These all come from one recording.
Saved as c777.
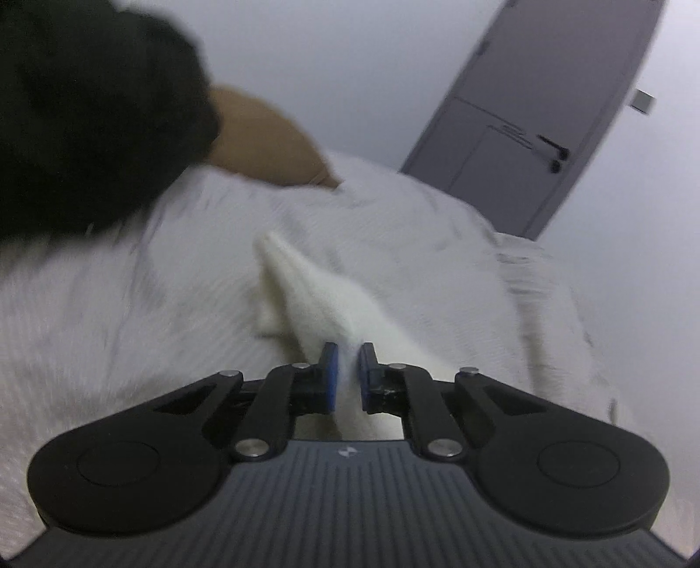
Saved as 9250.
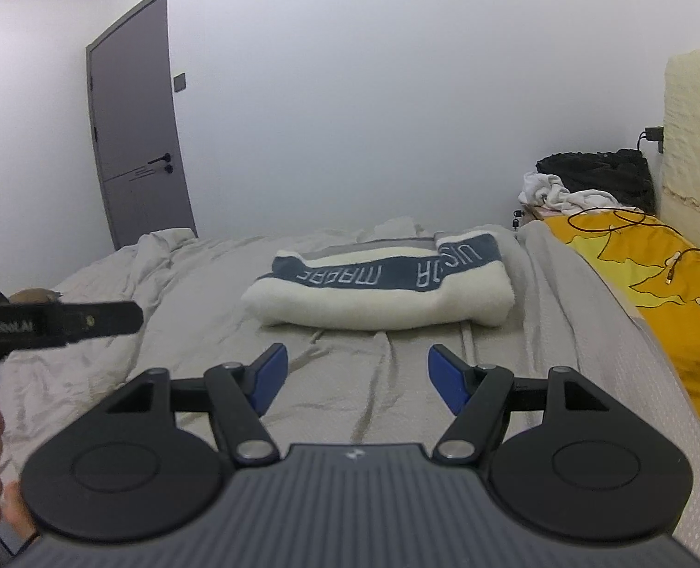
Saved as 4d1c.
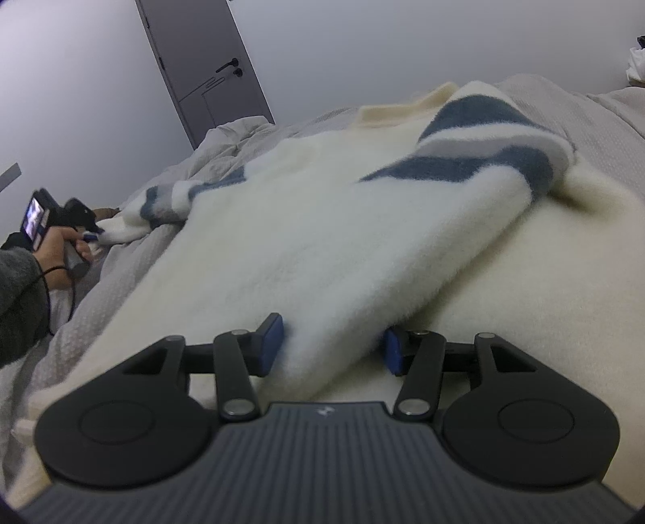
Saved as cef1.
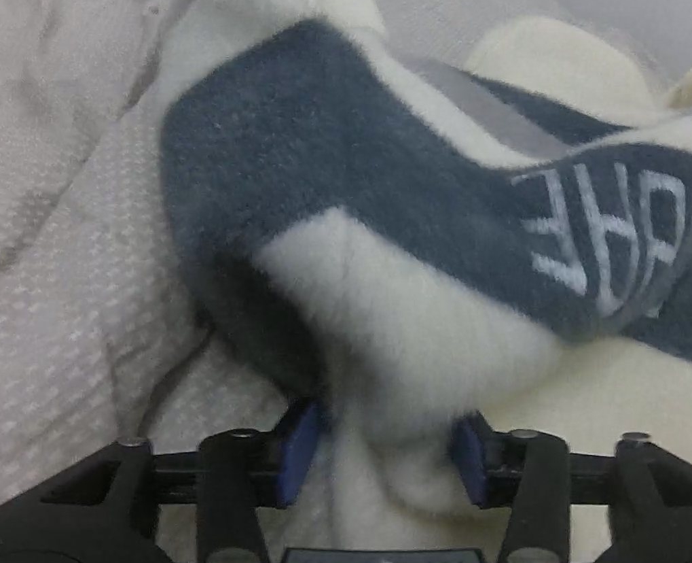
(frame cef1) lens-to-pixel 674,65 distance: 0.879 m
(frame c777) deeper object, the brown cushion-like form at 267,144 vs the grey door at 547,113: the grey door
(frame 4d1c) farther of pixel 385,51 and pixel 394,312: pixel 385,51
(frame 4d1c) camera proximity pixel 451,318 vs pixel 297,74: pixel 451,318
